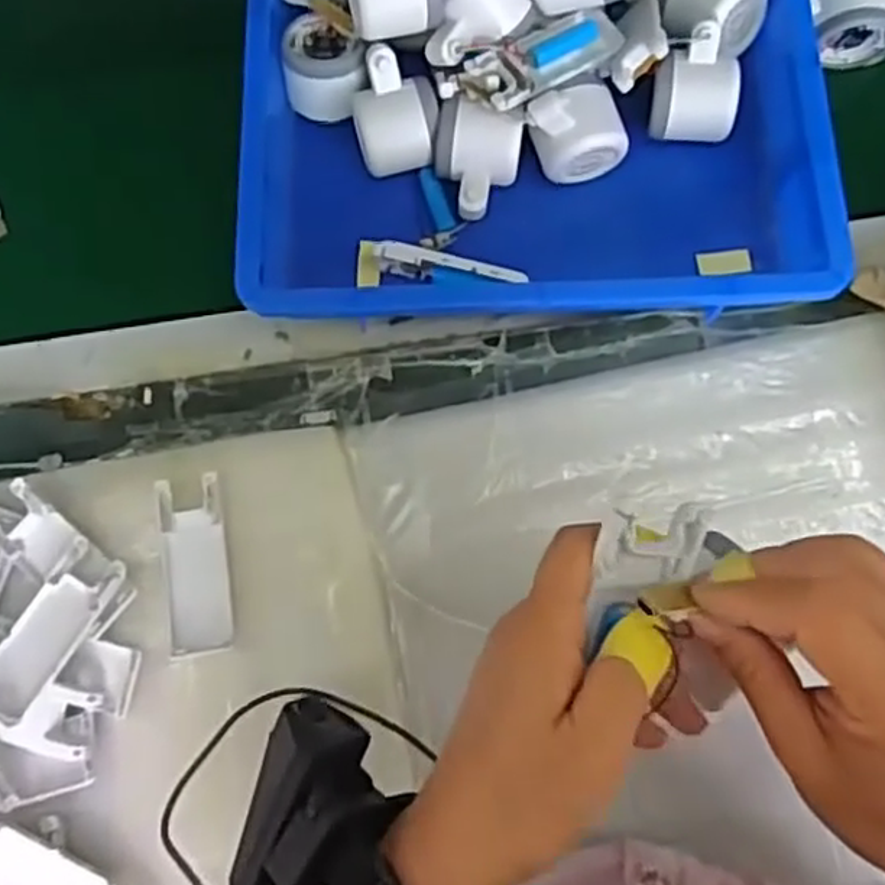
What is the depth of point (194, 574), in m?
0.55
